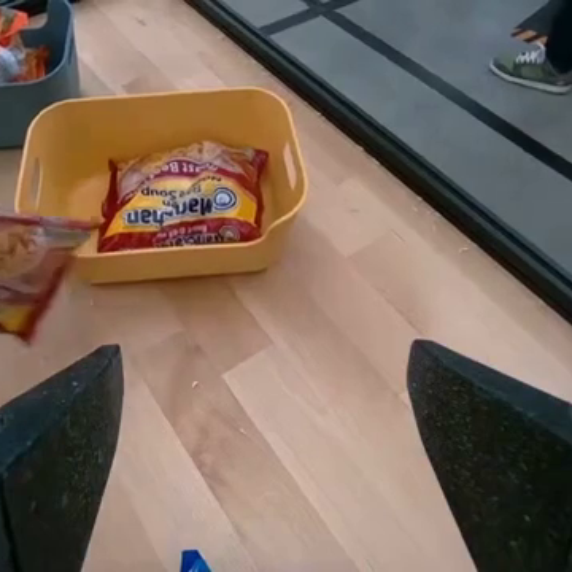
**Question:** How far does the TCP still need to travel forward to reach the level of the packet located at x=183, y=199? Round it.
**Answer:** I'd say 0.30 m.

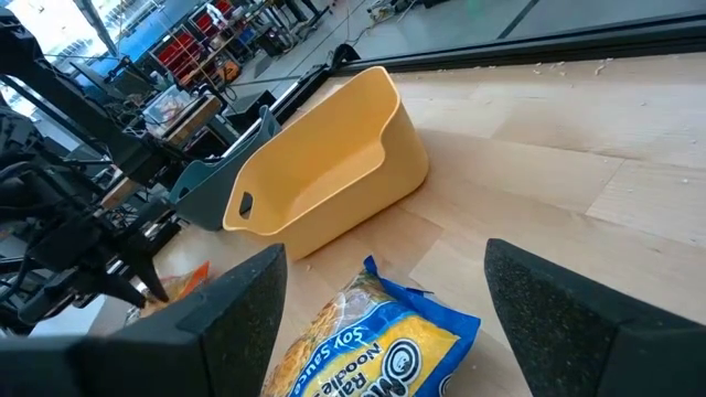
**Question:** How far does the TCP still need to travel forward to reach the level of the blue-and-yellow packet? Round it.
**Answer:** I'd say 0.06 m.

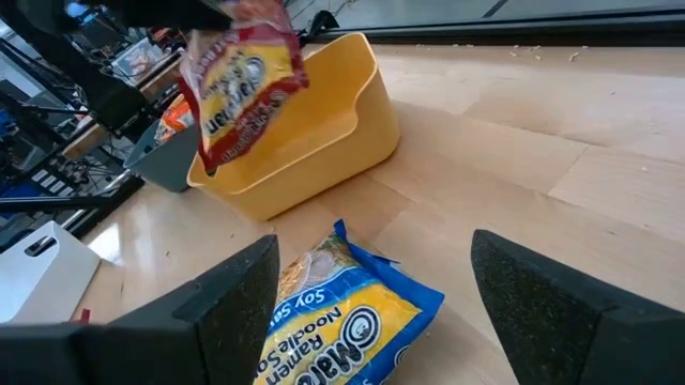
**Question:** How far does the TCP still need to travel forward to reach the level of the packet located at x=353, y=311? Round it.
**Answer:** I'd say 0.06 m.

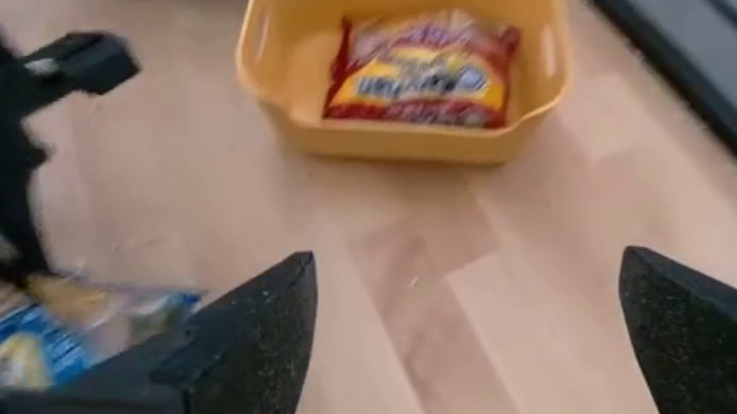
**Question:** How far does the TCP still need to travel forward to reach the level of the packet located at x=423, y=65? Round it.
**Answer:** I'd say 0.28 m.

